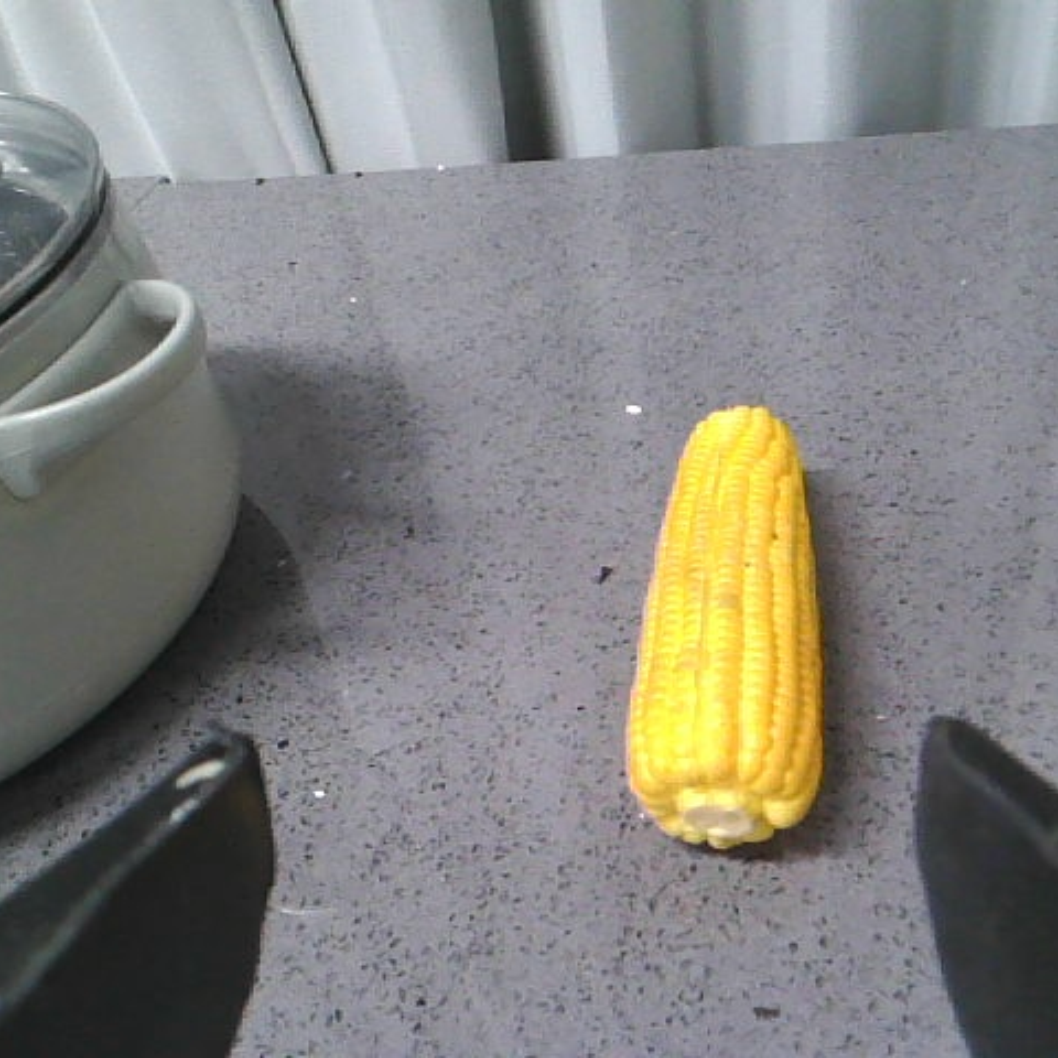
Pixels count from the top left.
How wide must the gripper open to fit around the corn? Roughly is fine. About 49 millimeters.
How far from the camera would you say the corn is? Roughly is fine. Approximately 275 millimeters.
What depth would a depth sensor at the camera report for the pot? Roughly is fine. Roughly 284 millimeters.
